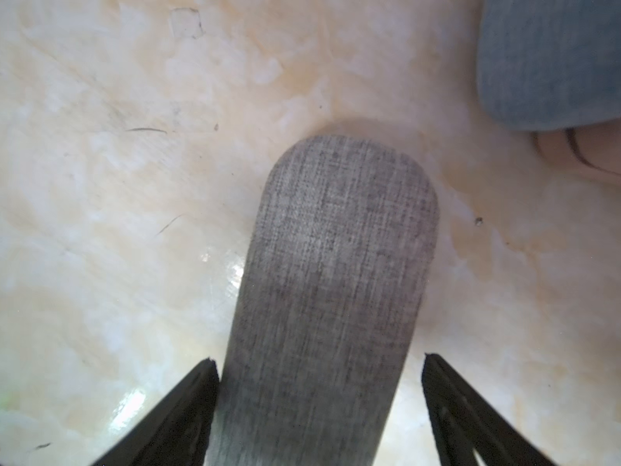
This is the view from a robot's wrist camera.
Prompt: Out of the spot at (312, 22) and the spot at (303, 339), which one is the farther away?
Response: The spot at (312, 22).

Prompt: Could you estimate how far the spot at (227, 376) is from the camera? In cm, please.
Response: Around 8.5 cm.

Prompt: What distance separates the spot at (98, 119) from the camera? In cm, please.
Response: Around 11.5 cm.

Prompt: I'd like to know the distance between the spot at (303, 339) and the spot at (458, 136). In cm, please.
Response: Around 9.4 cm.

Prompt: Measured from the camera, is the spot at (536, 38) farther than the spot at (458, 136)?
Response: No.

